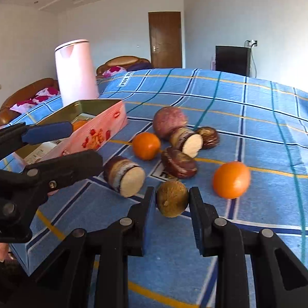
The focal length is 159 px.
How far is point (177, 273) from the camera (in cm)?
9.1
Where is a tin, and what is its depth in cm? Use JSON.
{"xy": [97, 130], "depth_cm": 21.5}
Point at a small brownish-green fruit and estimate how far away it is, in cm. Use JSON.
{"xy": [172, 198], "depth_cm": 10.8}
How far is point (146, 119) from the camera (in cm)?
29.5
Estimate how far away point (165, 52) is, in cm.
378.4
